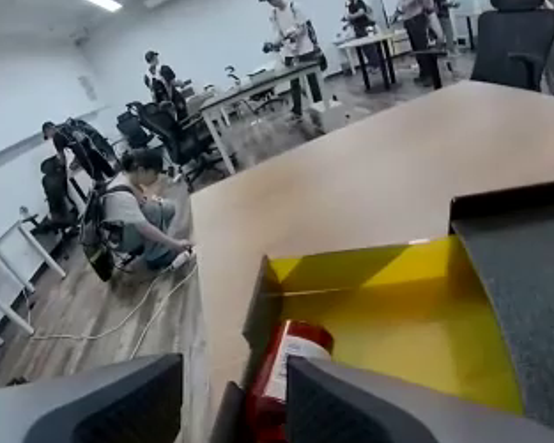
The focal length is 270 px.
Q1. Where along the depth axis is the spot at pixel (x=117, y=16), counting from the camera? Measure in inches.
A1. Approx. 164.7 in

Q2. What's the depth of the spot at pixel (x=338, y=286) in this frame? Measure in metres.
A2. Approx. 0.243 m

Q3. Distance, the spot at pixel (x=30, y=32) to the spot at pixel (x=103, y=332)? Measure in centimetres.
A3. Approx. 521.9 cm

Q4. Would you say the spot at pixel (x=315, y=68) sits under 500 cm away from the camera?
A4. Yep

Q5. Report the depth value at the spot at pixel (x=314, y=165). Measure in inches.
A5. Approx. 19.5 in

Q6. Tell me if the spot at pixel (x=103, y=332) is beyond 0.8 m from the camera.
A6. Yep

